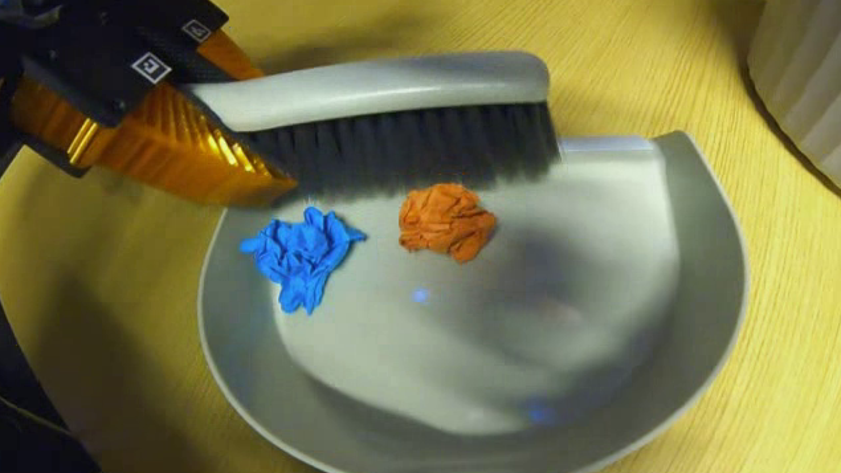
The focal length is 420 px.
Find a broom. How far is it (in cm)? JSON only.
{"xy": [395, 118], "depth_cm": 14.2}
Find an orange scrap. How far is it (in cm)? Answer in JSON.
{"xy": [445, 219], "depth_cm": 16.3}
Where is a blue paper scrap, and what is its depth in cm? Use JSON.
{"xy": [301, 249], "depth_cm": 16.6}
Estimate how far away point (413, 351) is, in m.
0.154
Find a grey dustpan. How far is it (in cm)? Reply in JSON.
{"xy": [529, 325], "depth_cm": 15.2}
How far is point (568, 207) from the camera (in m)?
0.161
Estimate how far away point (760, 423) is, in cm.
13.5
